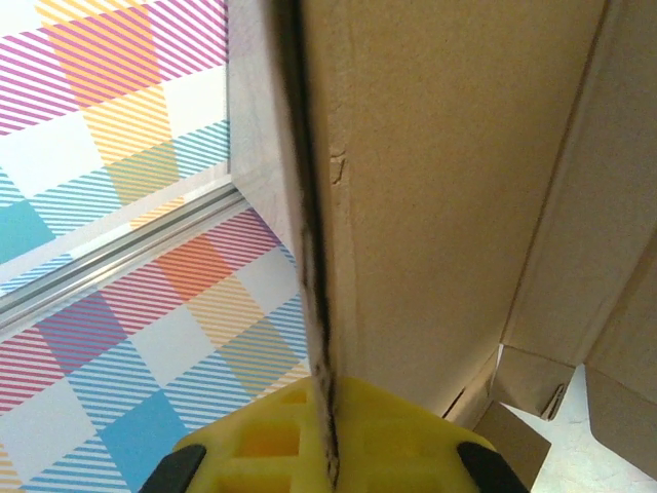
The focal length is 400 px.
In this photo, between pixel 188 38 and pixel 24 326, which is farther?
pixel 24 326

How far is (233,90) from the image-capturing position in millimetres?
486

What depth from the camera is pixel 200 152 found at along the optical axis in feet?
1.86

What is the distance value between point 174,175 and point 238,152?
9.7cm

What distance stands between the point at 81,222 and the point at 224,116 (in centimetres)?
23.2

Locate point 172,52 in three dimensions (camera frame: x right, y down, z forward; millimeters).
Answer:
(-157, -203, 417)

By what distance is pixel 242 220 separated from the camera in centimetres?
68.8

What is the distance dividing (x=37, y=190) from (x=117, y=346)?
23.4 centimetres

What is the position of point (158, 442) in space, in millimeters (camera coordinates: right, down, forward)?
(-212, 249, 513)

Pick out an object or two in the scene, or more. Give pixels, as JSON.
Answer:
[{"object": "cardboard panel", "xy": [442, 185]}]

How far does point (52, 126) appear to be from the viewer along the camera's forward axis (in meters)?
0.39

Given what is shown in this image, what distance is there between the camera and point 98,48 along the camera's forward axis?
364 millimetres

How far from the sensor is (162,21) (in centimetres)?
38.3

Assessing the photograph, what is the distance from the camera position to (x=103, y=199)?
0.52 m

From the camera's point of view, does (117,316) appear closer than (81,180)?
No

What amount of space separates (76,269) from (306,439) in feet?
2.01

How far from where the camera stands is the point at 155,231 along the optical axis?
2.048ft

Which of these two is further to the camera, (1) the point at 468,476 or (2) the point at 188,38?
(2) the point at 188,38
